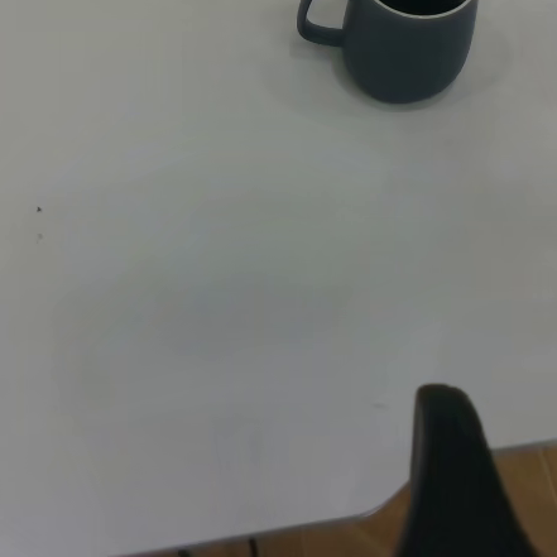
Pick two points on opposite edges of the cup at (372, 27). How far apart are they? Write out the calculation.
Actual size ≈ 13.0 cm
Edges: (297, 27), (474, 27)
Size in the image = 474 − 297 = 177 px
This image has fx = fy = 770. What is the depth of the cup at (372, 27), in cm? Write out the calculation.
Depth = focal length × actual size ÷ size in the image = 770 × 13.0 ÷ 177 = 56.6 cm
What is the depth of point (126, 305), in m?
0.506
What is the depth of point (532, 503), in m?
1.543
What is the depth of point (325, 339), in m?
0.497
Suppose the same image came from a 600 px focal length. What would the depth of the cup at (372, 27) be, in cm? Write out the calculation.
Depth = focal length × actual size ÷ size in the image = 600 × 13.0 ÷ 177 = 44.1 cm
